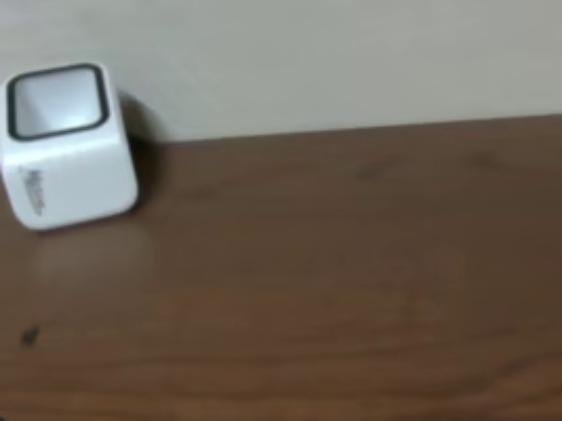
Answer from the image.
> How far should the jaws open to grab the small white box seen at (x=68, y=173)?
About 8.7 centimeters.
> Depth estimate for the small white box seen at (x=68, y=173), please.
Maybe 48.5 centimeters.
